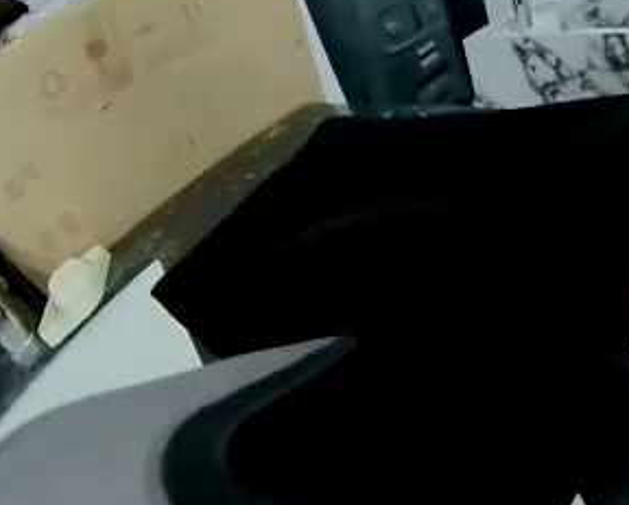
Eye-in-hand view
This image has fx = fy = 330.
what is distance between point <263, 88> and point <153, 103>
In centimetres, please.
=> approximately 15.5 centimetres
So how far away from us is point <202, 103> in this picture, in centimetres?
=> approximately 43.6 centimetres
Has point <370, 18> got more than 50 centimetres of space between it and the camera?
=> yes
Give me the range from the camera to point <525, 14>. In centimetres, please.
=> approximately 58.0 centimetres
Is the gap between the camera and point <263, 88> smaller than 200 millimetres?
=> no
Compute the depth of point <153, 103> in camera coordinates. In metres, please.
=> approximately 0.403 metres
